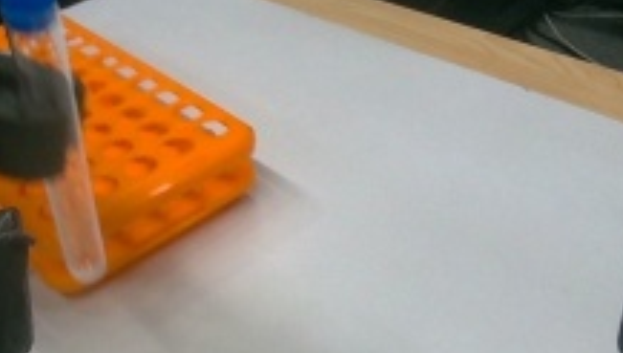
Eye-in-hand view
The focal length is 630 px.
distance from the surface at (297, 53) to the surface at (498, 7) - 1334 millimetres.
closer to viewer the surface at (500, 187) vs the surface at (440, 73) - The surface at (500, 187).
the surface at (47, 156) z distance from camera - 169 millimetres.
